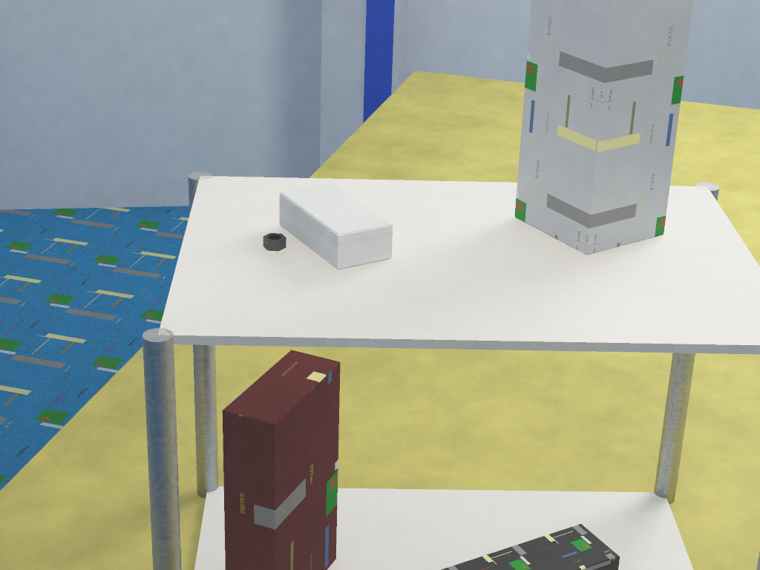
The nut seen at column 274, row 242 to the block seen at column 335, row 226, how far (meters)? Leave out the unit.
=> 0.045
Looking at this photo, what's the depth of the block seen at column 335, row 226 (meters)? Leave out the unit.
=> 0.852
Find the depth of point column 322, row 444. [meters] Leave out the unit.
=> 0.951
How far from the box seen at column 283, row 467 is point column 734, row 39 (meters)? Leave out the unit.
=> 2.778
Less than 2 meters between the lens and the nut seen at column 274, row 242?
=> Yes.
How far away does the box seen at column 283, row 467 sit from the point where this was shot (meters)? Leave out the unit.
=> 0.898
